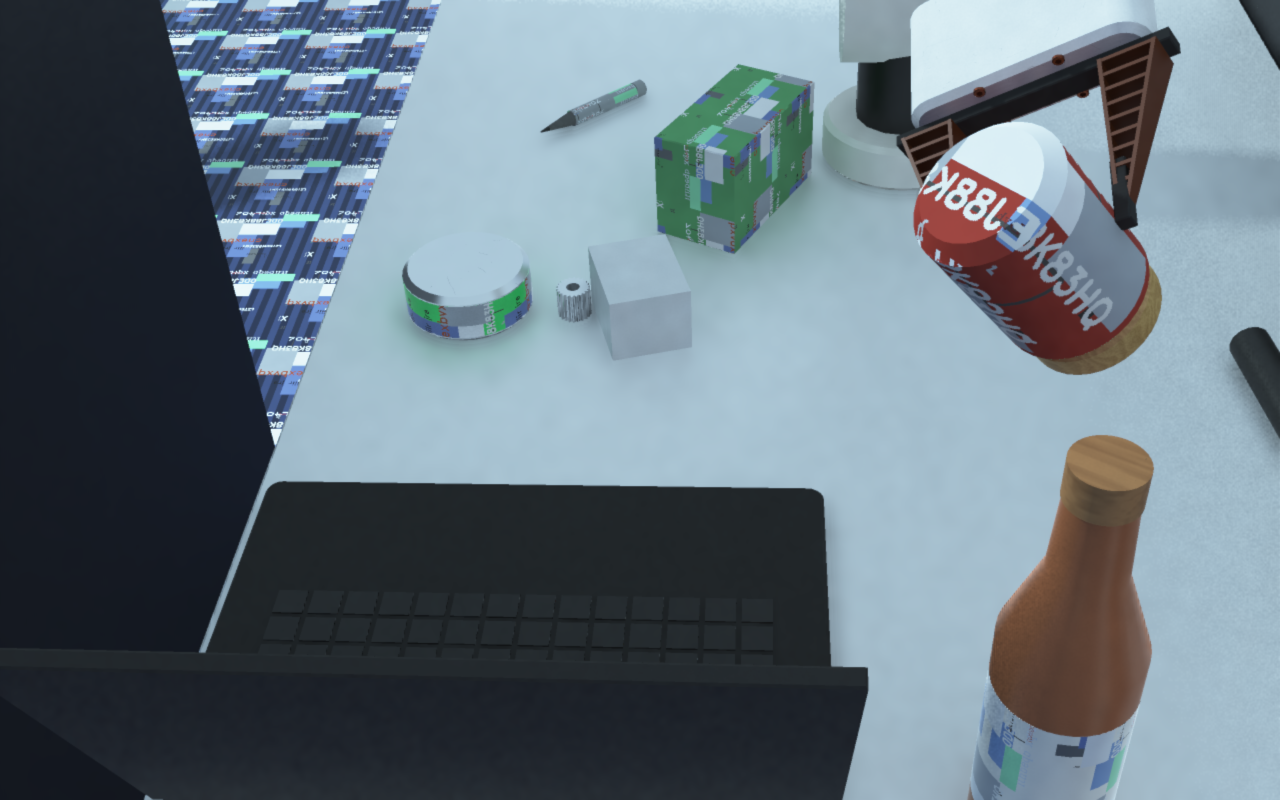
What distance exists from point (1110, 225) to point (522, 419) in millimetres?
459

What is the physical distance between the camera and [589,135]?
47.02 inches

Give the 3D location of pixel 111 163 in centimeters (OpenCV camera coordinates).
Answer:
(-48.3, -21.6, 137.2)

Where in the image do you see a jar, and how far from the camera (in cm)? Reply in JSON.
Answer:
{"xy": [1038, 248], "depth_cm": 52.1}

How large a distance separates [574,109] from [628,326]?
12.35 inches

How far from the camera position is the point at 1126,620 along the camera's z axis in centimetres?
56.1

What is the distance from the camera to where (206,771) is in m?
0.66

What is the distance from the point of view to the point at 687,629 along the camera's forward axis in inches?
30.28

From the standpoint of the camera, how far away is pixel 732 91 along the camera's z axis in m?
1.08

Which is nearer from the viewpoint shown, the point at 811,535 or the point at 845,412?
the point at 811,535

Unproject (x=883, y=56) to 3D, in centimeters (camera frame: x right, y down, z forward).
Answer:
(17.3, -24.4, 106.7)

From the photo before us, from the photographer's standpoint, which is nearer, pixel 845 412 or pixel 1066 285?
pixel 1066 285

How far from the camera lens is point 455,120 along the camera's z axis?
1.22 meters

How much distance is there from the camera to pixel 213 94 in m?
2.86

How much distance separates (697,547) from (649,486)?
0.06m

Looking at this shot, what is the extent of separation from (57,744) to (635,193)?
0.68 meters

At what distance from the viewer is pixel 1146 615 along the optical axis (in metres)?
0.78

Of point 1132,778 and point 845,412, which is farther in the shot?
point 845,412

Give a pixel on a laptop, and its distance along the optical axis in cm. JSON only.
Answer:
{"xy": [487, 605], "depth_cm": 78.9}
